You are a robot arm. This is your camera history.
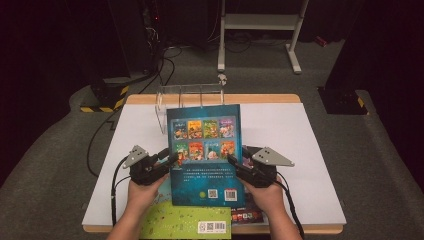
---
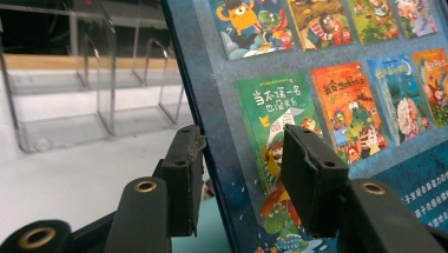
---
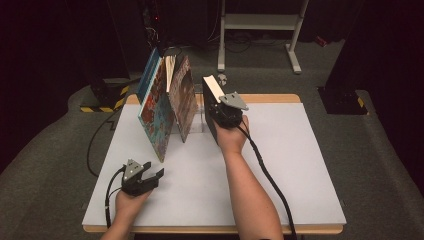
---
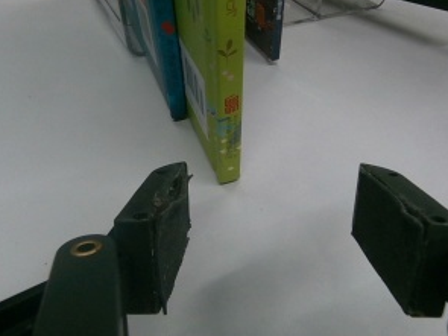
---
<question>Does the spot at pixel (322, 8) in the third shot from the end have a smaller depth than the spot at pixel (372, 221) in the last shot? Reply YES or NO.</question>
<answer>NO</answer>
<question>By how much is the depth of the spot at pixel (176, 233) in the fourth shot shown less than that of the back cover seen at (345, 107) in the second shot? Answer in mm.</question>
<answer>82 millimetres</answer>
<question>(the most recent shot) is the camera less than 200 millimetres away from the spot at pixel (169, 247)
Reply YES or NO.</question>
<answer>YES</answer>
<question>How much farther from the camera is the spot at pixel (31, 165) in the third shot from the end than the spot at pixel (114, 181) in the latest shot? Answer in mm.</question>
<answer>48 millimetres</answer>
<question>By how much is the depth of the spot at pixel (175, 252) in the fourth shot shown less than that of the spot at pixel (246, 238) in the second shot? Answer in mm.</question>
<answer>27 millimetres</answer>
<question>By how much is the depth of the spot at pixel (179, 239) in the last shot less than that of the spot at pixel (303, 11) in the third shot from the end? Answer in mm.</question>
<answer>84 millimetres</answer>
